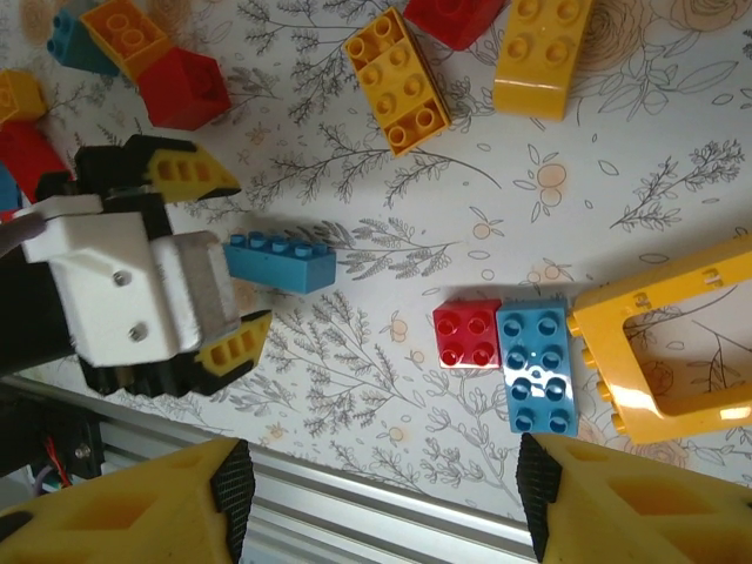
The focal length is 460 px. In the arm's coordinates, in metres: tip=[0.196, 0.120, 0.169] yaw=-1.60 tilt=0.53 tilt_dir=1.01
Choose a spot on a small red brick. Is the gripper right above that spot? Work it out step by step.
Small red brick: pixel (469, 334)
Going straight down, the gripper lands at: (515, 306)
Error right in the image ≈ -0.022 m
Error up in the image ≈ -0.017 m
Image right, in the arm's axes = (cos(yaw), sin(yaw)) = (cos(-1.60), sin(-1.60)) = (-0.029, -1.000)
Image up, in the arm's axes = (-sin(yaw), cos(yaw)) = (1.000, -0.029)
Move = error right × image right + error up × image up = -0.022 × (-0.029, -1.000) + (-0.017) × (1.000, -0.029) = (-0.016, 0.022) m
Goal = tip + move = (0.196, 0.120) + (-0.016, 0.022) = (0.180, 0.142) m
Distance to move = √((-0.016)² + 0.022²) = 0.027 m
Lined up (within 0.02 m)? 0.027 ≥ 0.02, so no
